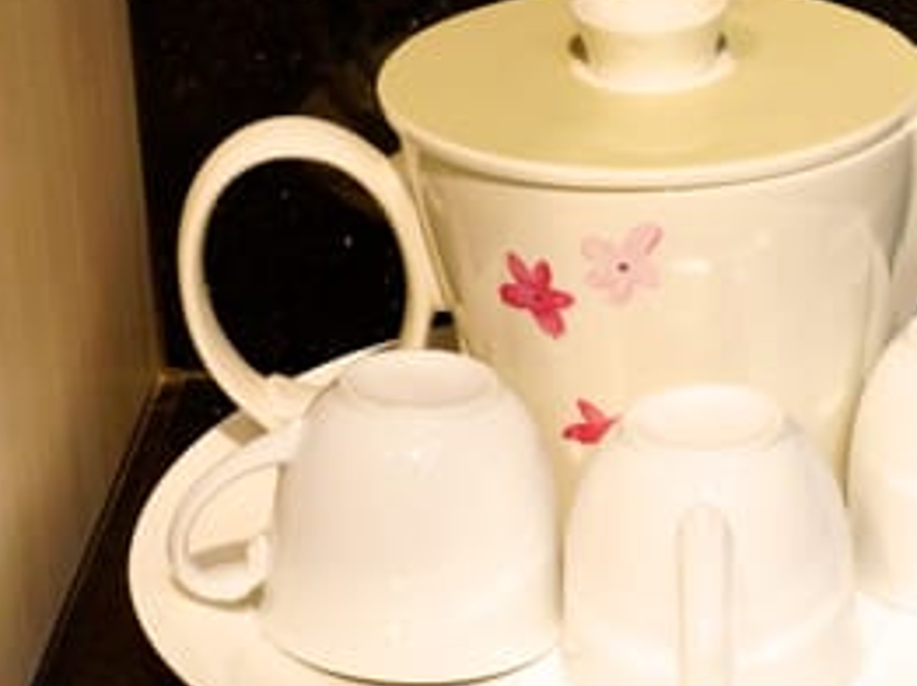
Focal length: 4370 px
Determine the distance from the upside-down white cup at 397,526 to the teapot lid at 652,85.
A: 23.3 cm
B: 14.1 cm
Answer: B
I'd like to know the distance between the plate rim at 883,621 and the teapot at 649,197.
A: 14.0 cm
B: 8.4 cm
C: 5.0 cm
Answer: A
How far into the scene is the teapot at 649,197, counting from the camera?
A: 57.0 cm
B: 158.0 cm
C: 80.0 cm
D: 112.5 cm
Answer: D
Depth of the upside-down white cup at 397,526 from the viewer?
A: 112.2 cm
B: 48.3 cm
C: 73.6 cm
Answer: A
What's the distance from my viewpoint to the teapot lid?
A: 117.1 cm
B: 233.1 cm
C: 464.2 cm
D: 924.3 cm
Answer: A
